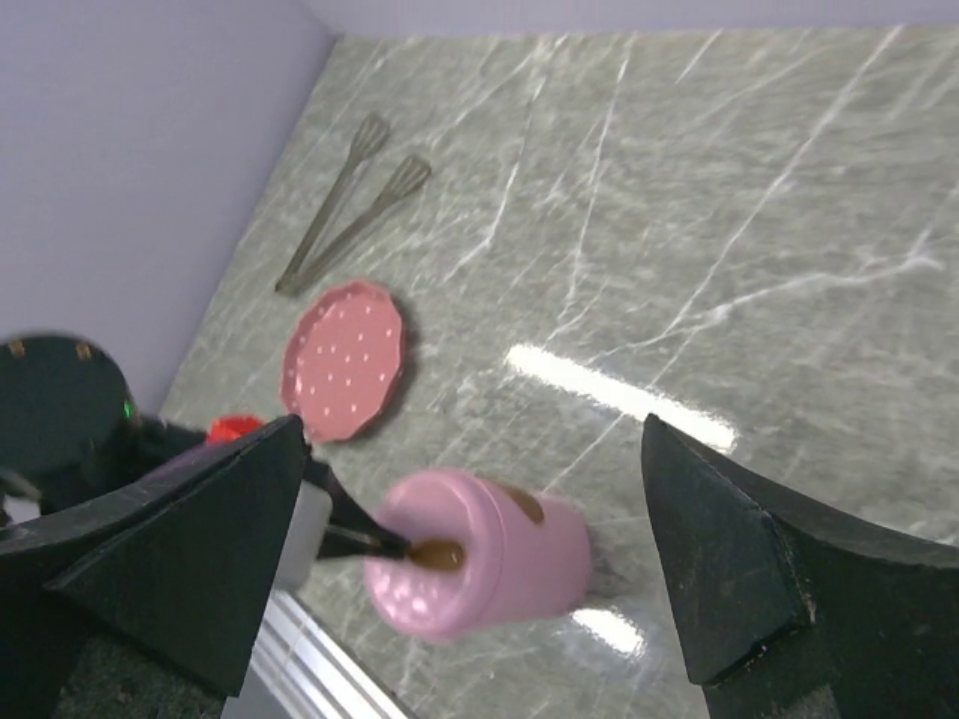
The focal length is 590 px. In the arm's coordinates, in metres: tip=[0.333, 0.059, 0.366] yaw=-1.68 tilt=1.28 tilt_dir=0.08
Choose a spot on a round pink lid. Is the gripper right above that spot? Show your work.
Round pink lid: pixel (438, 502)
Going straight down, the gripper lands at: (741, 525)
Gap right in the picture: about -0.158 m
Gap up in the picture: about 0.009 m
Picture right, in the arm's axes = (cos(yaw), sin(yaw)) = (cos(-1.68), sin(-1.68)) = (-0.109, -0.994)
Picture up, in the arm's axes = (-sin(yaw), cos(yaw)) = (0.994, -0.109)
Move = gap right * picture right + gap up * picture up = -0.158 * (-0.109, -0.994) + 0.009 * (0.994, -0.109) = (0.026, 0.156) m
Target = tip + move = (0.333, 0.059) + (0.026, 0.156) = (0.359, 0.215) m
Distance to move = sqrt(0.026^2 + 0.156^2) = 0.158 m
Lined up (within 0.02 m)? 0.158 >= 0.02, so no
